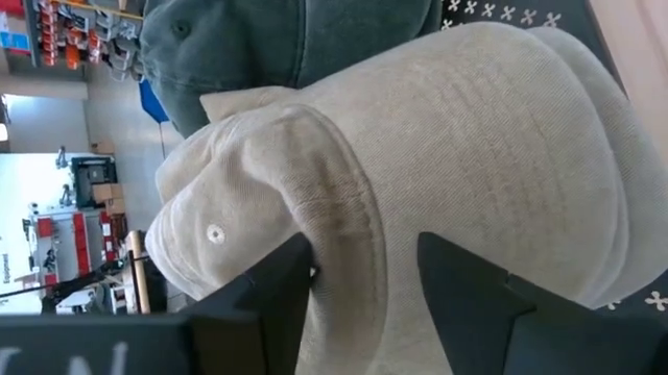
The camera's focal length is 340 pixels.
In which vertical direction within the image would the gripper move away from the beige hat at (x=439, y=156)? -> down
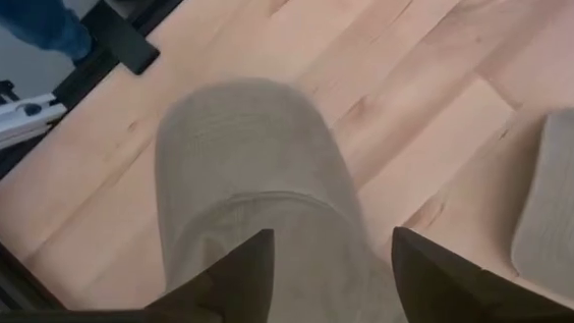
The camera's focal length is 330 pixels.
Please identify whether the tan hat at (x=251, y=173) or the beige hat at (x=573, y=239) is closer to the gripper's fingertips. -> the tan hat
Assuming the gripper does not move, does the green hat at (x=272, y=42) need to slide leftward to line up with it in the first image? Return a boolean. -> false
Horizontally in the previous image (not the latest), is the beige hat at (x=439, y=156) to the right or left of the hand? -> right
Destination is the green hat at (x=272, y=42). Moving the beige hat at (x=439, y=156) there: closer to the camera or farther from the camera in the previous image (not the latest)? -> farther
